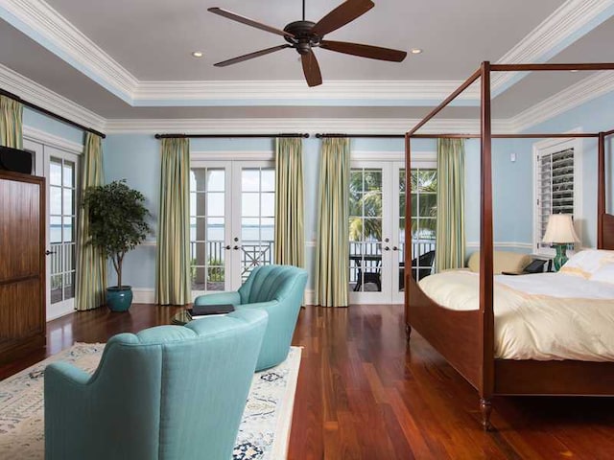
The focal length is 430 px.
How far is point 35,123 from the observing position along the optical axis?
4.79m

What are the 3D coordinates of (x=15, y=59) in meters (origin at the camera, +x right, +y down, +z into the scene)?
(-2.63, -1.54, 3.91)

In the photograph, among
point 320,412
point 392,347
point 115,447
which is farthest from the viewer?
point 392,347

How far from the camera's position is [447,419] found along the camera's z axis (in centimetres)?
260

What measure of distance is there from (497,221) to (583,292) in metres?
3.52

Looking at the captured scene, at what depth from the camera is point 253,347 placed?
1.76m

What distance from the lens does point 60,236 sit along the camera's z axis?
17.8ft

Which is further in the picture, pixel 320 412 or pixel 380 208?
pixel 380 208

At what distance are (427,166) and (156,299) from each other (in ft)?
14.1

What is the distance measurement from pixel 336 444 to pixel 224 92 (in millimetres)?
4350

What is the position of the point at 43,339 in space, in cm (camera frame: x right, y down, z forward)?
(-245, 102, 402)

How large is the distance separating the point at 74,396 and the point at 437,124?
5.64 meters

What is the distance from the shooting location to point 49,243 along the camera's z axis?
5145mm

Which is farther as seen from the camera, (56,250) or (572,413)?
(56,250)

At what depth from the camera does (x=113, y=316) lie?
5.30 metres

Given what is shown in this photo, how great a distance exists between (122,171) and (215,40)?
2.88m

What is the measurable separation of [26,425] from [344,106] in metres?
4.43

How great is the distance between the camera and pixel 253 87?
209 inches

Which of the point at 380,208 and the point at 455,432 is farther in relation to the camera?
the point at 380,208

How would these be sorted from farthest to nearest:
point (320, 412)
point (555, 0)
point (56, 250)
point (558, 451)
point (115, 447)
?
point (56, 250)
point (555, 0)
point (320, 412)
point (558, 451)
point (115, 447)

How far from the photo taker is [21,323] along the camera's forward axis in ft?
12.2

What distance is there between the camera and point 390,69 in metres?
4.85

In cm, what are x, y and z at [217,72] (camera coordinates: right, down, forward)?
(-103, -182, 498)
